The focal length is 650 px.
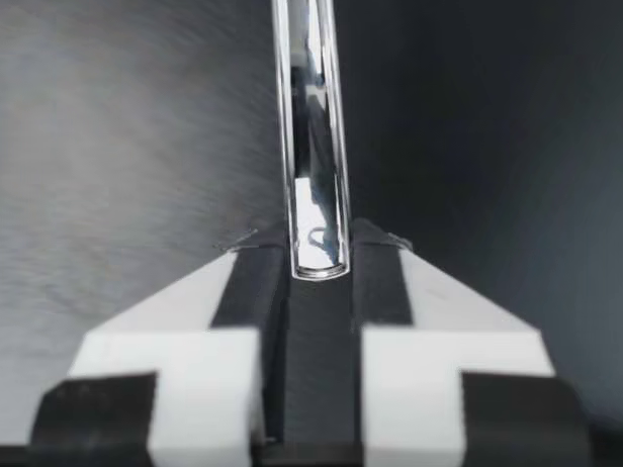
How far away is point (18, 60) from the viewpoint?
0.811 feet

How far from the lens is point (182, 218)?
249 millimetres

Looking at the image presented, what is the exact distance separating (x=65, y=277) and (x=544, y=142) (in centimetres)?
19.2

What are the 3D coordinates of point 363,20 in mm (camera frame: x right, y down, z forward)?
(18, -74, 225)

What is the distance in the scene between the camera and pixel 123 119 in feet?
0.801

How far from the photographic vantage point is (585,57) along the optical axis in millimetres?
217

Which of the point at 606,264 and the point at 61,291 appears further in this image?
the point at 61,291

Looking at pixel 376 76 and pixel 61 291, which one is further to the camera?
pixel 61 291

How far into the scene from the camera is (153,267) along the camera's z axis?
10.11 inches

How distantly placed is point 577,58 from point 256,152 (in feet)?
0.381

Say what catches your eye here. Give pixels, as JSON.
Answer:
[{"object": "fork handle", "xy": [314, 120]}]

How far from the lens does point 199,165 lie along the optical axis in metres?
0.243

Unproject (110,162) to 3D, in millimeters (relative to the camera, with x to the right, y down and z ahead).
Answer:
(-77, -27, 248)

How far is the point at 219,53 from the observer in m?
0.234

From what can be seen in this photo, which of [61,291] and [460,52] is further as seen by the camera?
[61,291]

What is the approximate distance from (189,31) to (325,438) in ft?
0.549

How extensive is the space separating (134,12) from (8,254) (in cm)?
11.1

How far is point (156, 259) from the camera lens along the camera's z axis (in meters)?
0.256
